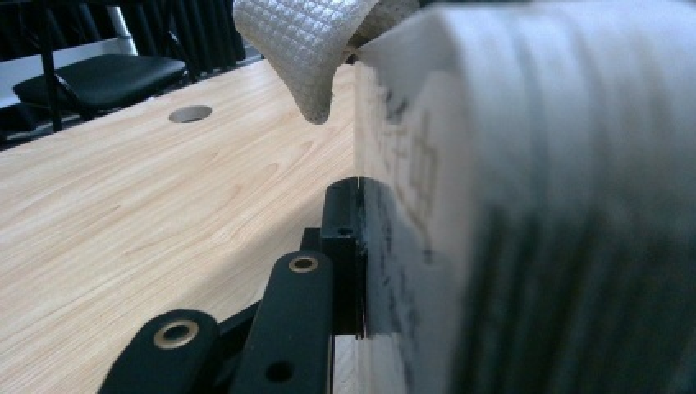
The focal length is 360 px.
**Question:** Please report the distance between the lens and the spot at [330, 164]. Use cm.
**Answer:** 32.4 cm

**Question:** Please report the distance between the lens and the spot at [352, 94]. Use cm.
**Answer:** 45.3 cm

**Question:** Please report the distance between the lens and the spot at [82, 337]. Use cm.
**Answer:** 19.1 cm

